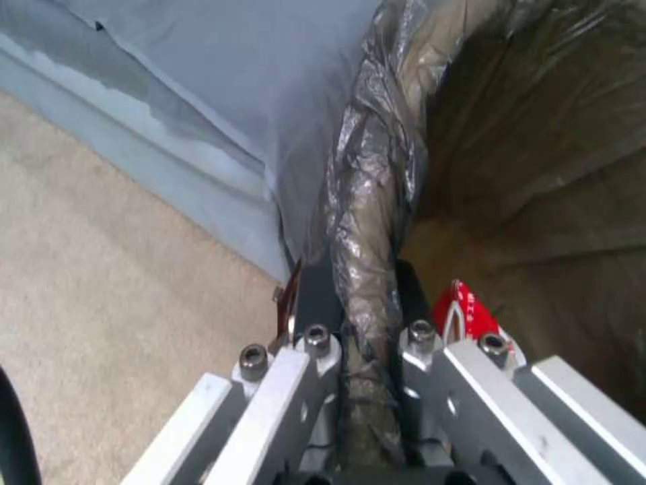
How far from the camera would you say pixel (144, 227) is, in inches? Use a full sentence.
In this image, the depth of pixel (144, 227) is roughly 27 inches.
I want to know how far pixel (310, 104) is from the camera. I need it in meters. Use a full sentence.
The camera is separated from pixel (310, 104) by 0.38 meters.
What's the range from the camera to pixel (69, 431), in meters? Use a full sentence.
From the lens, pixel (69, 431) is about 0.48 meters away.
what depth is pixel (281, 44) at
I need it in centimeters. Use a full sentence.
Along the camera's viewing axis, pixel (281, 44) is 42 centimeters out.
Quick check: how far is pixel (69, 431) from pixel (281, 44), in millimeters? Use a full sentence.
A string stretched from pixel (69, 431) to pixel (281, 44) would measure 519 millimeters.
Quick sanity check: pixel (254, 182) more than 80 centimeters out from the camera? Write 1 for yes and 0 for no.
0
